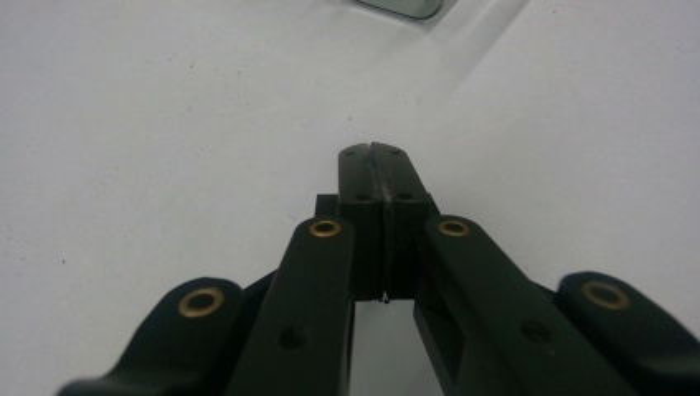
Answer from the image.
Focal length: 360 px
- Quick one: depth of the surface at (x=387, y=154)? I need it in millimetres.
- 108mm.
- What depth would a depth sensor at the camera report for the surface at (x=375, y=292)? I need it in millimetres.
- 91mm.
- how far away is the surface at (x=296, y=20) from the surface at (x=212, y=330)
I need it in millimetres.
- 162mm.
- Tell me the distance from the viewpoint to the surface at (x=410, y=240). I need it in millimetres.
- 87mm.
- Depth reading at the surface at (x=212, y=330)? I need it in millimetres.
- 56mm.
- what depth is the surface at (x=664, y=207) at
I need it in millimetres.
- 100mm.
- what is distance of the surface at (x=157, y=50) to the camera
I need it in millimetres.
- 193mm.
- Say the depth of the surface at (x=296, y=20). I need it in millimetres.
- 176mm.
